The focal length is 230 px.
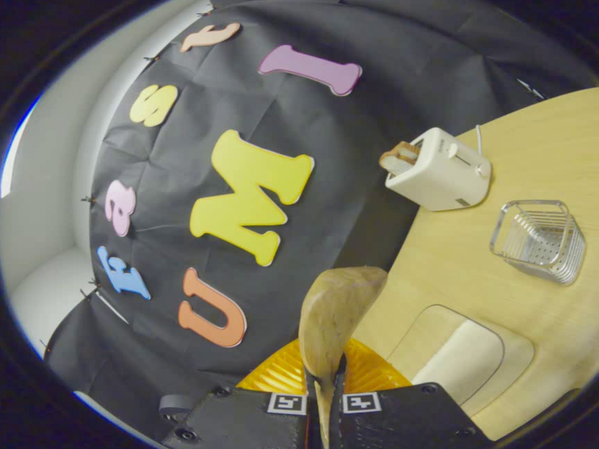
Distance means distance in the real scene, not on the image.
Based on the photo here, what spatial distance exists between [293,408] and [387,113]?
0.719 m

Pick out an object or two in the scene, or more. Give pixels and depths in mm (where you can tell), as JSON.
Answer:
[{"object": "toaster", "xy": [439, 169], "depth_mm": 363}, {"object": "container", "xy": [468, 359], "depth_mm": 212}, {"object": "holder", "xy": [539, 240]}]

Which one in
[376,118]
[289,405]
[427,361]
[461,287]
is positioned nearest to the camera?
[289,405]

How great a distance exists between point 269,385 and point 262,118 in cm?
66.8

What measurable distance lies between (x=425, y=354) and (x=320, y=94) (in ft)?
2.453

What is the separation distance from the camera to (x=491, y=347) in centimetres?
18.7

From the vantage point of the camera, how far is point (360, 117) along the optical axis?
1.831 feet

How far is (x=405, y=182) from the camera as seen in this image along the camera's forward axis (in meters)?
0.483

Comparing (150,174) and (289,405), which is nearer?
(289,405)

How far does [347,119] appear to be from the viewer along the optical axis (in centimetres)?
56.0

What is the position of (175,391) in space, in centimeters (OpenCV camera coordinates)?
(-58.8, 79.3, 60.7)

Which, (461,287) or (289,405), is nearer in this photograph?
(289,405)

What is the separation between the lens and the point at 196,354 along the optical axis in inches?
28.55

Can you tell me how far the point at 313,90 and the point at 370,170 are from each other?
309mm

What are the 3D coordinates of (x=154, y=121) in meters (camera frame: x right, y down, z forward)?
(-0.534, -0.447, 0.618)

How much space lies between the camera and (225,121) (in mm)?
597

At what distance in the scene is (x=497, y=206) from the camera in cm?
33.3

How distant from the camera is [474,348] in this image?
0.709ft
